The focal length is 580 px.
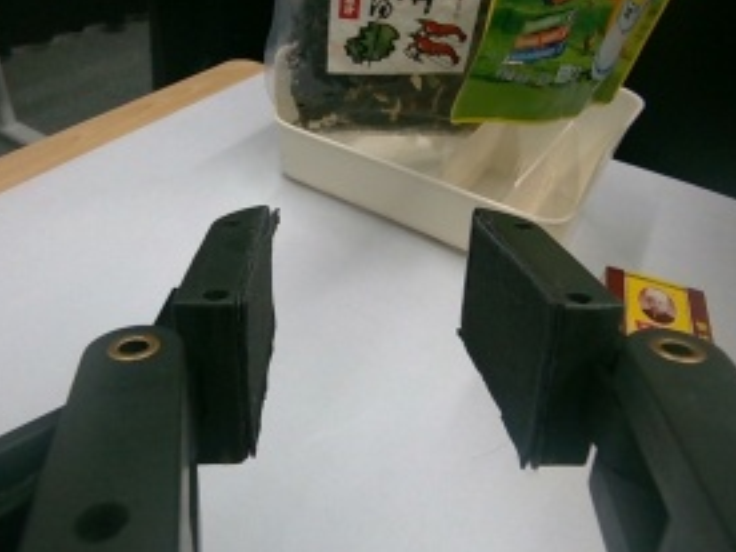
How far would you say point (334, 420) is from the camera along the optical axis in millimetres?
284

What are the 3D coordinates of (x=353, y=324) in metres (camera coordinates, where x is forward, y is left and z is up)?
(0.337, 0.009, -0.028)

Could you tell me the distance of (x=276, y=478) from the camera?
255 mm

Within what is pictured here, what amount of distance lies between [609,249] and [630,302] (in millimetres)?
91

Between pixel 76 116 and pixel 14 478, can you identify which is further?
pixel 76 116

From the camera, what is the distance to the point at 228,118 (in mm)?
512

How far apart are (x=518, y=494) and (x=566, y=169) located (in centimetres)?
27.3

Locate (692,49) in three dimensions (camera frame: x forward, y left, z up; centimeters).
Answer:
(76.9, -41.5, 29.2)

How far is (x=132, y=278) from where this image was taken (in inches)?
13.38

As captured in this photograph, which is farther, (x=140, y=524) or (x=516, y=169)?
(x=516, y=169)

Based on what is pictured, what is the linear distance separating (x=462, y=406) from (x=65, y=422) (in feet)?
0.851

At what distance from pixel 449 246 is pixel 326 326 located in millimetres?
120

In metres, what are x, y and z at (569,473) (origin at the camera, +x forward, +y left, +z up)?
(0.280, -0.095, -0.094)

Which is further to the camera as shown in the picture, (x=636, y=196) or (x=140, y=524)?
(x=636, y=196)

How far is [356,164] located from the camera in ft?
1.294

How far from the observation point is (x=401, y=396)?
30.1cm

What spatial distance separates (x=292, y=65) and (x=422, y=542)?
30.7 cm

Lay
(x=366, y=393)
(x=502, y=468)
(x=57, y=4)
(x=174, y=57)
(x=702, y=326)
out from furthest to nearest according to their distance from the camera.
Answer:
(x=57, y=4) → (x=174, y=57) → (x=702, y=326) → (x=366, y=393) → (x=502, y=468)

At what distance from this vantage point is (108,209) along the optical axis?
0.389 meters

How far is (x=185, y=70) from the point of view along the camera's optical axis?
1.455 metres

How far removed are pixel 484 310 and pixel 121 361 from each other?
62 mm

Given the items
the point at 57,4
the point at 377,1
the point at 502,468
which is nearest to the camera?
the point at 502,468

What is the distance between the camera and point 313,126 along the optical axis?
1.401ft
